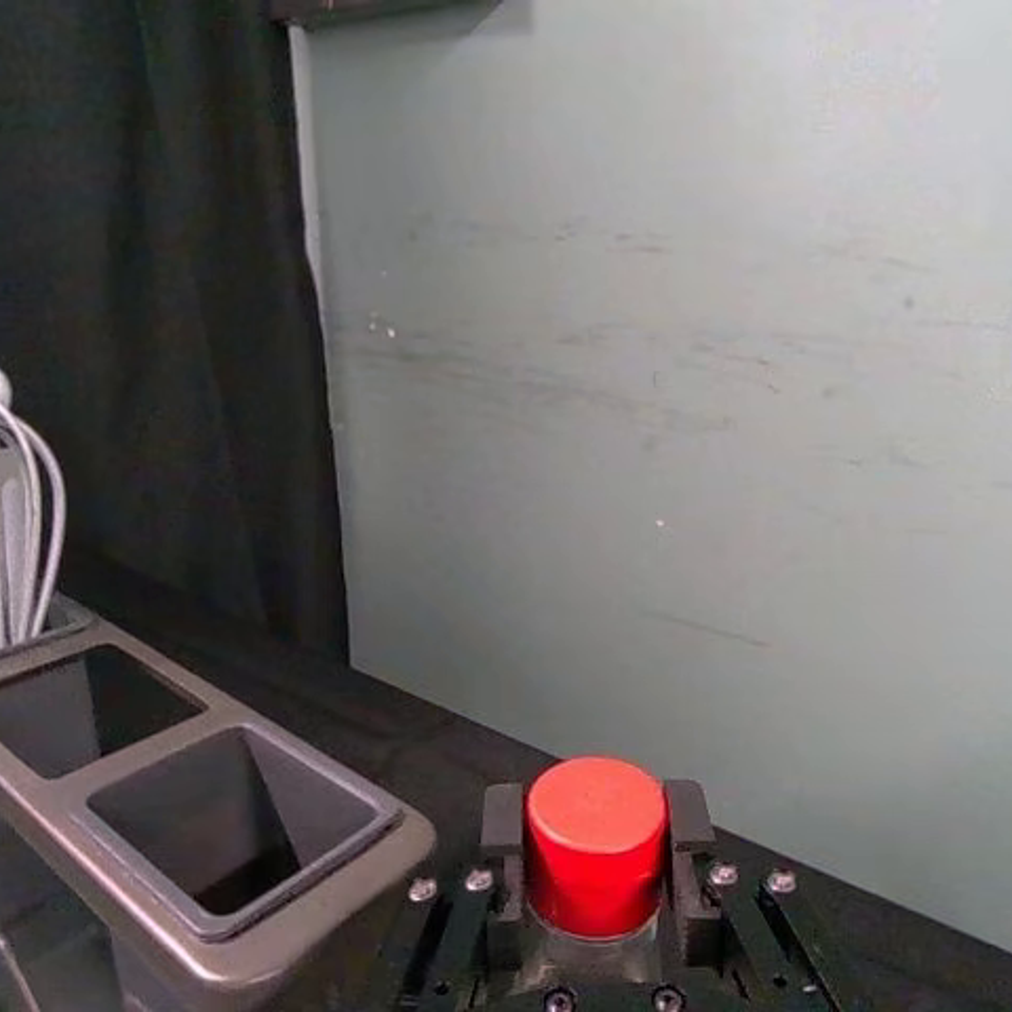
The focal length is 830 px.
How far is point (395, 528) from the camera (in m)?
0.953
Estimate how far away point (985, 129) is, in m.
0.537
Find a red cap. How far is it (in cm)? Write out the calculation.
Pixel: (595, 810)
Endpoints: (528, 847), (663, 847)
Size in pixels = 663 - 528 = 135 px
Actual size: about 2.3 cm
Distance from the camera = focal length * actual size / size in pixels = 830 * 2.3 / 135 = 14.1 cm
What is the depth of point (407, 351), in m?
0.870
